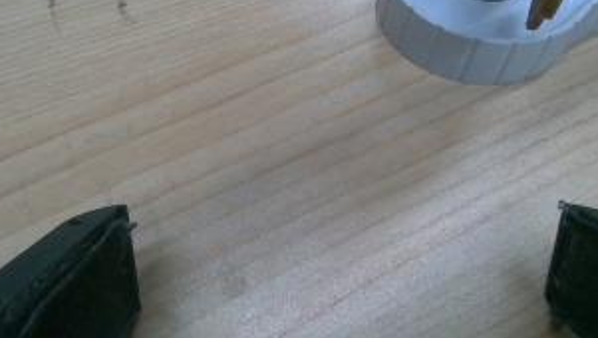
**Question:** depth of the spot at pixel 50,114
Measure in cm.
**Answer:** Approx. 12.0 centimetres

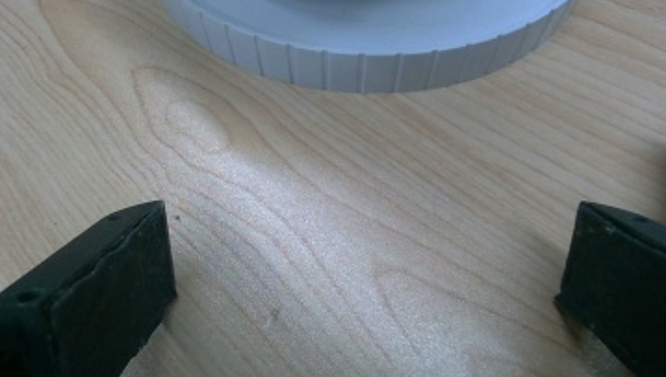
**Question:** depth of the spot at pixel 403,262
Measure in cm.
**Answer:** Approx. 9.8 centimetres

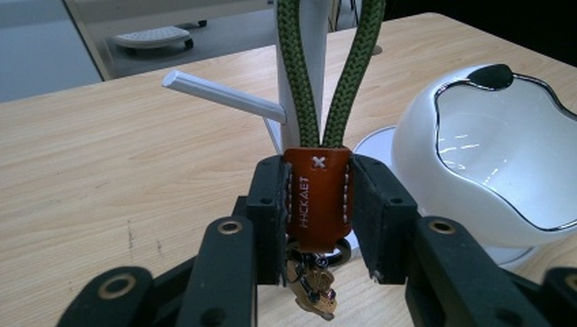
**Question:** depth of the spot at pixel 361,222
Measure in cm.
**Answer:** Approx. 9.1 centimetres

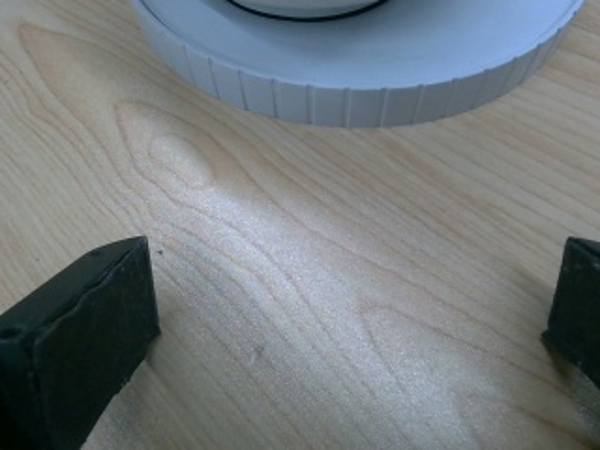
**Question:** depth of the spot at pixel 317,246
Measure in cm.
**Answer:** Approx. 10.5 centimetres

